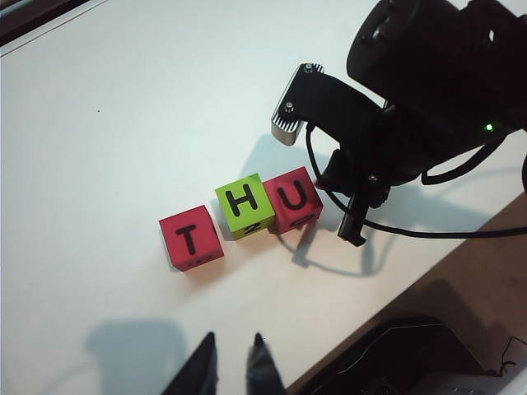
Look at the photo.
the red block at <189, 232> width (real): 5.2 centimeters
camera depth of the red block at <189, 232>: 38.8 centimeters
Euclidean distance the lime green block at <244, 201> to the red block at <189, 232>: 6.5 centimeters
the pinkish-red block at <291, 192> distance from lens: 40.0 centimeters
